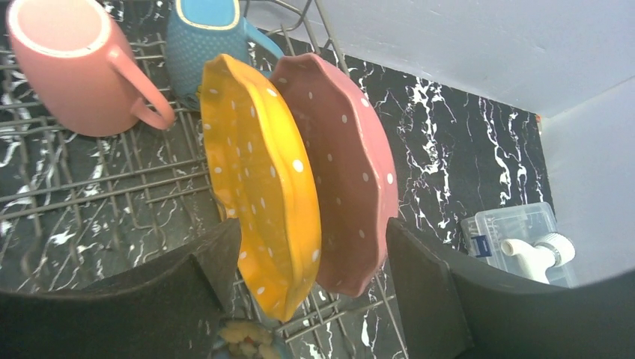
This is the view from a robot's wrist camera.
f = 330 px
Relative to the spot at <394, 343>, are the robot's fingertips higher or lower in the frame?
higher
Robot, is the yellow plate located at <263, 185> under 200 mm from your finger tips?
yes
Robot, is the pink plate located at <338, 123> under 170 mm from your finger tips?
yes
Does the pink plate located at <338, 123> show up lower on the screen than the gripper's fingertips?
no
